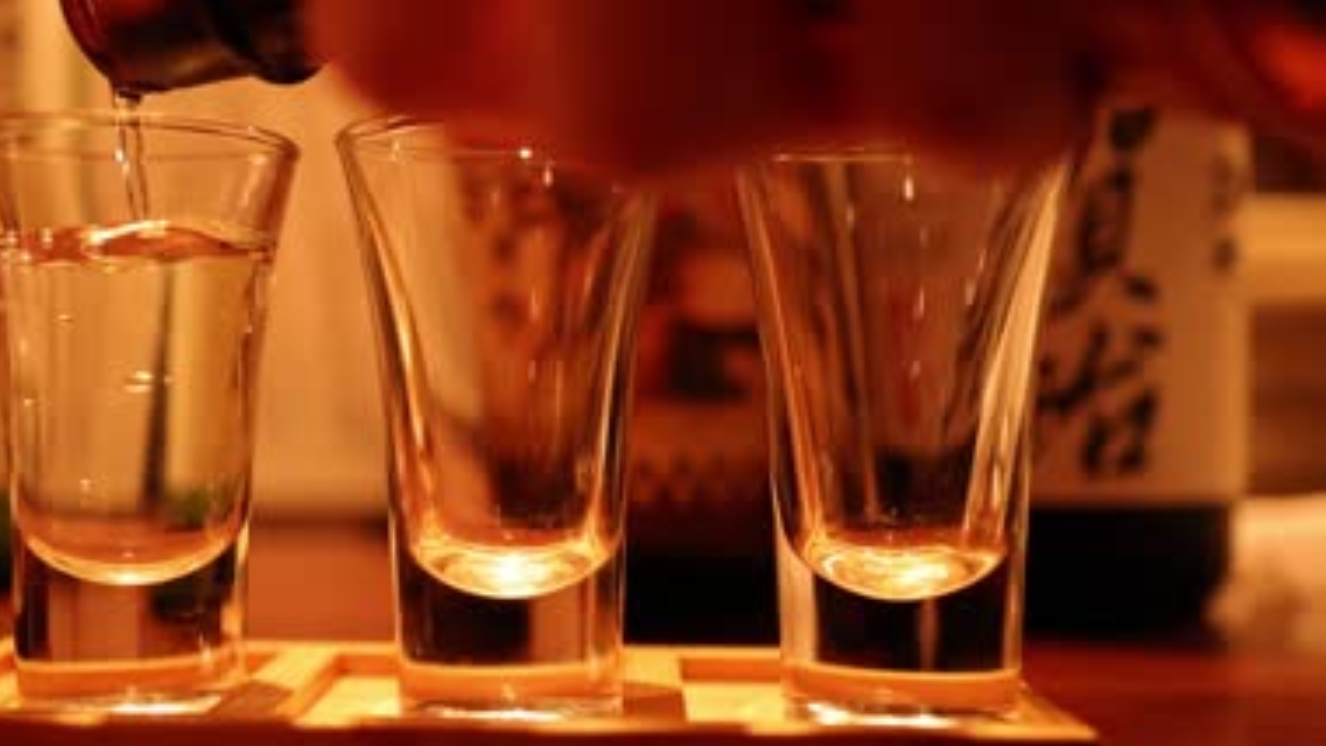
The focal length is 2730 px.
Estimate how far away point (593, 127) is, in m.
0.25
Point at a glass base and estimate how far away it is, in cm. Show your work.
Location: (900, 695)
Endpoints: (785, 691), (1019, 698)
Apparent size = sqrt((1019 - 785)**2 + (698 - 691)**2) = 234 px
Physical size ~ 3.4 cm
Depth = focal length * physical size / apparent size = 2730 * 3.4 / 234 = 39.7 cm
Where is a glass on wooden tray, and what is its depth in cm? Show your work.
Location: (124, 387)
Endpoints: (124, 113), (131, 709)
Apparent size = sqrt((131 - 124)**2 + (709 - 113)**2) = 596 px
Physical size ~ 9.0 cm
Depth = focal length * physical size / apparent size = 2730 * 9.0 / 596 = 41.2 cm
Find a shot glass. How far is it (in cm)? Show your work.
Location: (502, 415)
Endpoints: (481, 148), (523, 716)
Apparent size = sqrt((523 - 481)**2 + (716 - 148)**2) = 570 px
Physical size ~ 8.4 cm
Depth = focal length * physical size / apparent size = 2730 * 8.4 / 570 = 40.2 cm
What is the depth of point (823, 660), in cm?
39.9
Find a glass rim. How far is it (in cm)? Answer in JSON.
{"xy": [110, 120], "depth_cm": 42.7}
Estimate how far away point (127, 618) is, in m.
0.41
